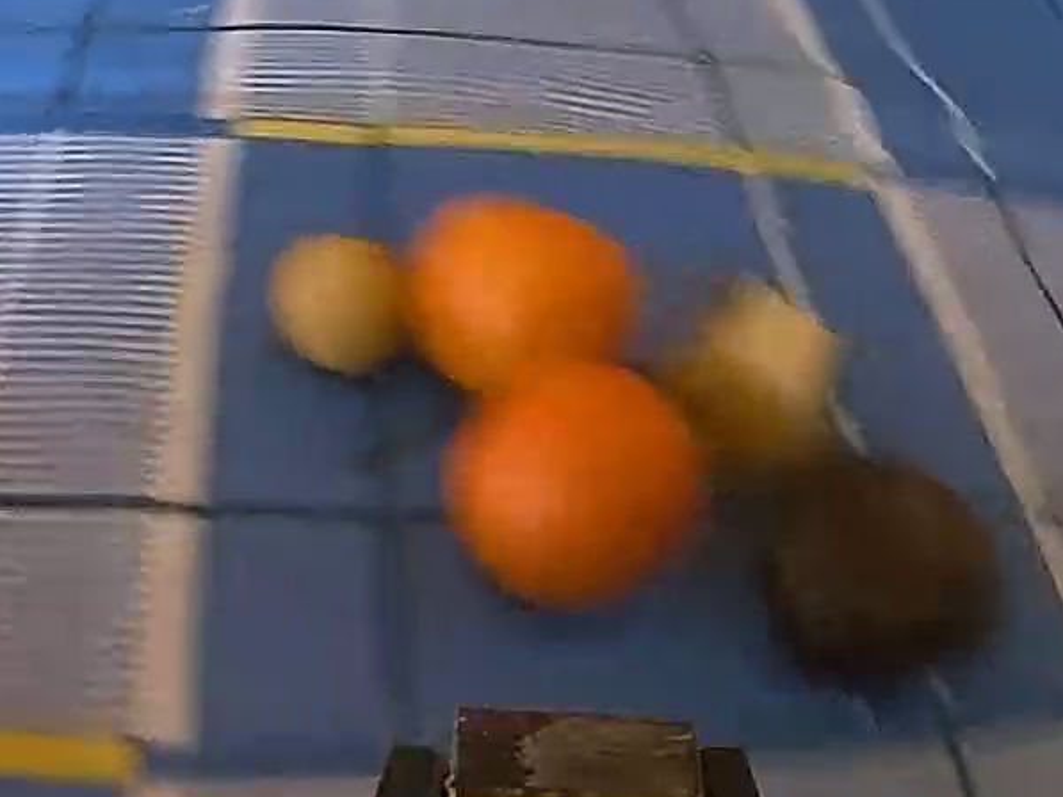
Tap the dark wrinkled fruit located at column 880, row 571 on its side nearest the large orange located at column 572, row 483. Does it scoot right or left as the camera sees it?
right
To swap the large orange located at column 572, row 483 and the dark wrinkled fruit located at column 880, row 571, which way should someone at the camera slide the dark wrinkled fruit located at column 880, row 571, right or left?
left
